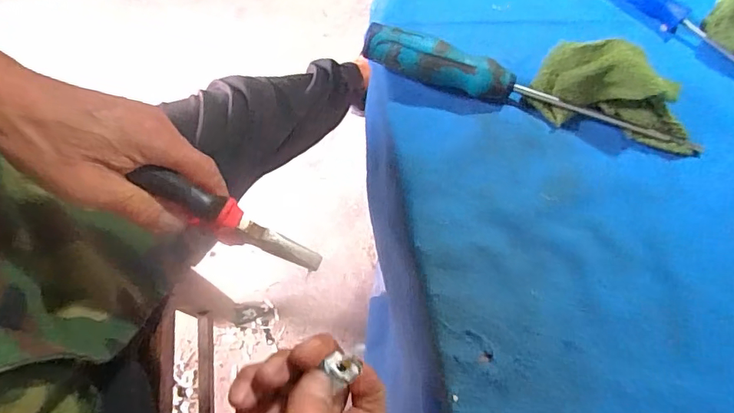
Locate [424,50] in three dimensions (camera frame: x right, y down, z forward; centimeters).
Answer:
(3.9, -10.6, 33.0)

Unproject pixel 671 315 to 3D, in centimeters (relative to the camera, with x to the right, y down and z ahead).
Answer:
(19.2, 6.9, 30.7)

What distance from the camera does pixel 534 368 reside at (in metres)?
0.288

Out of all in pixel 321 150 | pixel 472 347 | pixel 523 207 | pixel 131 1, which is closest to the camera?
pixel 472 347

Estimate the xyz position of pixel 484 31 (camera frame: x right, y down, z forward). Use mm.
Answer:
(90, -134, 373)

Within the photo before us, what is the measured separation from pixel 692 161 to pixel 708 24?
4.90 inches

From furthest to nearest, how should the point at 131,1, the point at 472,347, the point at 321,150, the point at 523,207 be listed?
the point at 131,1
the point at 321,150
the point at 523,207
the point at 472,347

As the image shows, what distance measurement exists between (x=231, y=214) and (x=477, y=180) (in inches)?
6.47

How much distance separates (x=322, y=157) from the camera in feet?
3.417

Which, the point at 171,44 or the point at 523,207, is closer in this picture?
the point at 523,207

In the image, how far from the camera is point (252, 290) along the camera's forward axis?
92.2cm

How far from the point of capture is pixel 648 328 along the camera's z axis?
0.303 m

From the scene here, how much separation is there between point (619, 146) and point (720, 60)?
122mm

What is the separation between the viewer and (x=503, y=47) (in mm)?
371

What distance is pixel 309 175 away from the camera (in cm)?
100.2

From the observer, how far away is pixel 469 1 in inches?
14.93

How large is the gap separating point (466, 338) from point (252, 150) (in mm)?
452

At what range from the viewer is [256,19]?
3.736ft

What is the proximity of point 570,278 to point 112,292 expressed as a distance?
12.86 inches

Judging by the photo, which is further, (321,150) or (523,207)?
(321,150)

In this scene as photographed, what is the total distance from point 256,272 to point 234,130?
1.222 feet

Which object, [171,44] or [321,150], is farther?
[171,44]

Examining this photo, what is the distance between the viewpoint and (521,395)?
28.4cm
